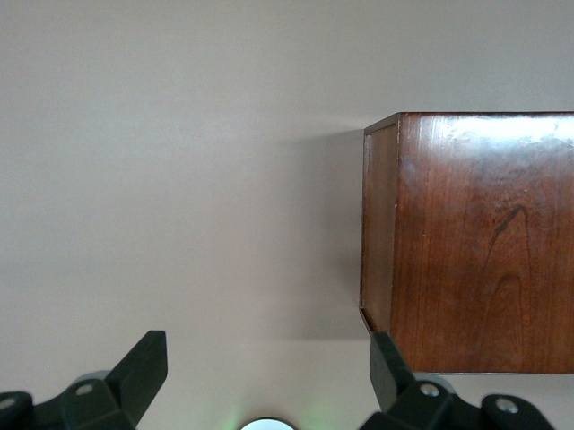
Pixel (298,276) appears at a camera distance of 66.6 centimetres.
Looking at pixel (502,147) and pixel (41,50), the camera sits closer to pixel (502,147).
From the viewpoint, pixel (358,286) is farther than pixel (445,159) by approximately 24.5 centimetres.
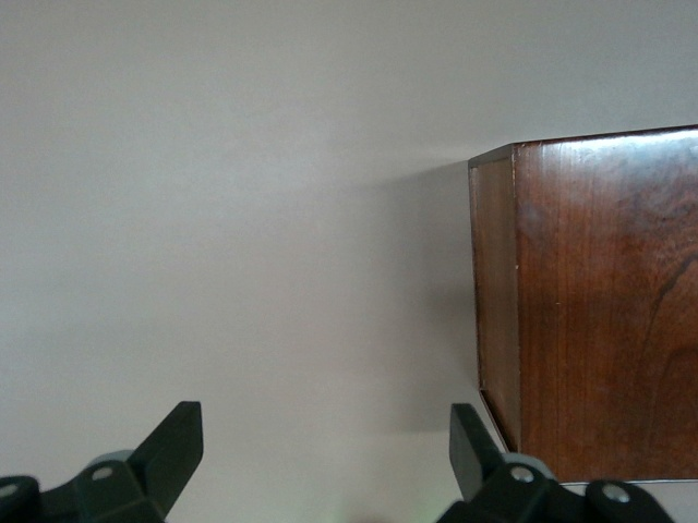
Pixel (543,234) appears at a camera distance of 38.6 centimetres.
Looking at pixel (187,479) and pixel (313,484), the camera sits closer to pixel (187,479).
